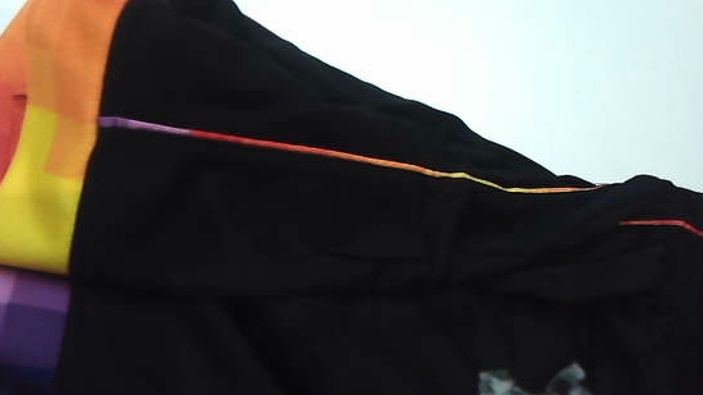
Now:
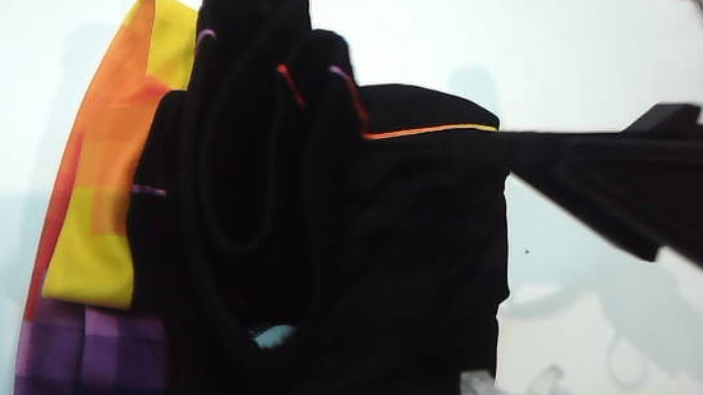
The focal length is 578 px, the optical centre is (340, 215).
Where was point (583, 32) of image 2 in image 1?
[652, 72]
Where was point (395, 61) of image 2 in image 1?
[463, 97]
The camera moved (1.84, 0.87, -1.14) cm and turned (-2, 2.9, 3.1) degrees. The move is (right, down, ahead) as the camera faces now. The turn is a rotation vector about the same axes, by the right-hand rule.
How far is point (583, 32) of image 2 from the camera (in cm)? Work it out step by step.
Match in image 1: (652, 72)
Lens distortion: small
Corrected for the turn = (652, 72) rotated by (2, -2.9, -3.1) degrees = (609, 39)
Parallax in x = 609 - 583 = 26 px
Pixels from centre = 609 - 340 = 269 px
Depth = (focal length * move right - pixels from centre * move ahead) / parallax = (578 * 1.84 - 269 * (-1.14)) / 26 = (1063.52 - (-306.66)) / 26 = 1370.18 / 26 = 52.7 cm
